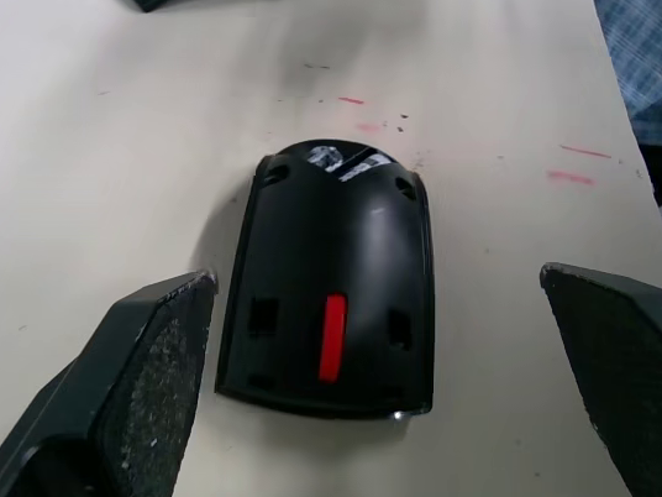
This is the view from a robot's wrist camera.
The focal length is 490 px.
(1) How far is pixel (137,48) from where the picture was taken (centimetres)? Digits only.
Solution: 22.6
(2) How far away from the viewer does pixel (319,169) sit (centimetres)? Digits only.
Solution: 15.5
(3) Can you see whether pixel (148,202) or pixel (158,367) is farther from the camera?
Solution: pixel (148,202)
